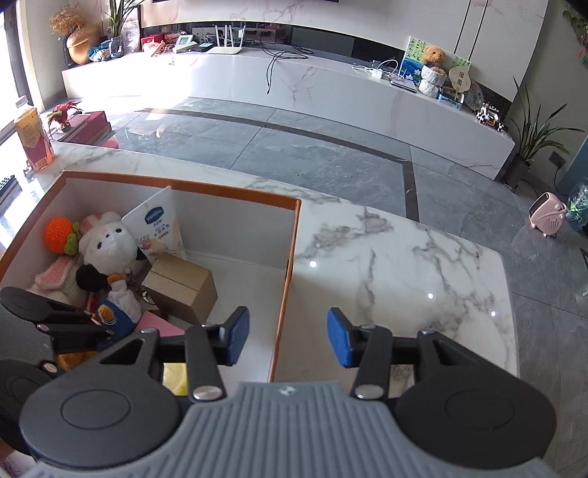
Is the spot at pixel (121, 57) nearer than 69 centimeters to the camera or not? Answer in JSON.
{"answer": false}
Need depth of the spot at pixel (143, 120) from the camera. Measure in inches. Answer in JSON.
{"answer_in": 50.8}
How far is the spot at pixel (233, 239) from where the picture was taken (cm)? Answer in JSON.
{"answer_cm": 28.5}
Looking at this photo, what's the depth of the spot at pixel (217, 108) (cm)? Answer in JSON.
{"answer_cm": 136.9}
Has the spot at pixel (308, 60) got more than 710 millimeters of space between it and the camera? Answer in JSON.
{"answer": true}
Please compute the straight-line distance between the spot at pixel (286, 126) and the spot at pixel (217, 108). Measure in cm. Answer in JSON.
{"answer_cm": 43.6}
